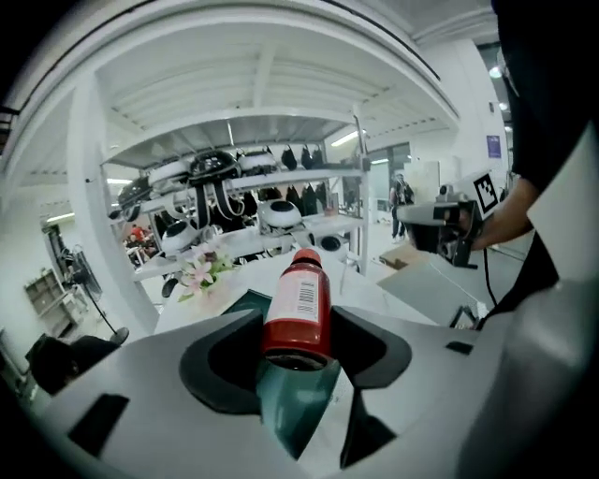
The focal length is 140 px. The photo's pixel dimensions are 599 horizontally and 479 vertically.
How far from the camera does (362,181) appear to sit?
3.431 ft

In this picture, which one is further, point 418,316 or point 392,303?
point 392,303

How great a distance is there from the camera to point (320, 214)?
161.6 centimetres

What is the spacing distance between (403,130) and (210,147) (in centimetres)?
440.9

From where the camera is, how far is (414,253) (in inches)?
80.40

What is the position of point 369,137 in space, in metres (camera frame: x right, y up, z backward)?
(2.263, 3.173, -3.480)

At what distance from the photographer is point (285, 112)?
2.318 ft

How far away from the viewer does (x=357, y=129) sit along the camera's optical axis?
0.873 metres

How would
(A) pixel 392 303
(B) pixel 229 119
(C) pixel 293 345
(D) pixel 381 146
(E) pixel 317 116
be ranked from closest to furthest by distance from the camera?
(C) pixel 293 345 → (A) pixel 392 303 → (B) pixel 229 119 → (E) pixel 317 116 → (D) pixel 381 146

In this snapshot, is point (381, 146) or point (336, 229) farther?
point (381, 146)

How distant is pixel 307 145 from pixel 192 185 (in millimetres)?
1218

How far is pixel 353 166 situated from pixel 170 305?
133.9 centimetres

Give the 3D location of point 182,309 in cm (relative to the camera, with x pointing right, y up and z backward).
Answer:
(-37.1, -22.9, -36.7)

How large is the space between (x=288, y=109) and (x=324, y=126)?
0.383 meters

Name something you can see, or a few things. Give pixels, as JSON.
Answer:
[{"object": "bottle", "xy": [299, 305]}]

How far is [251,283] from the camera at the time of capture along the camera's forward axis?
0.493 metres

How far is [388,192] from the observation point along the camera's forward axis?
3816 millimetres

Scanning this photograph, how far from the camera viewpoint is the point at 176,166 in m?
0.631
